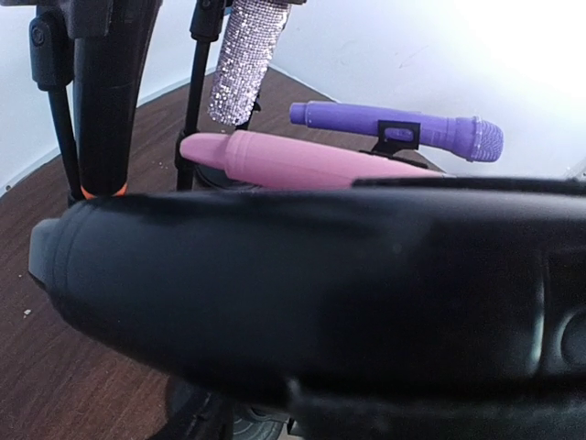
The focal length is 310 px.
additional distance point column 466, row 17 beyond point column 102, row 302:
45.5 centimeters
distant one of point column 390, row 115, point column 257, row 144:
point column 390, row 115
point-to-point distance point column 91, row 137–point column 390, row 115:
26.7 centimeters
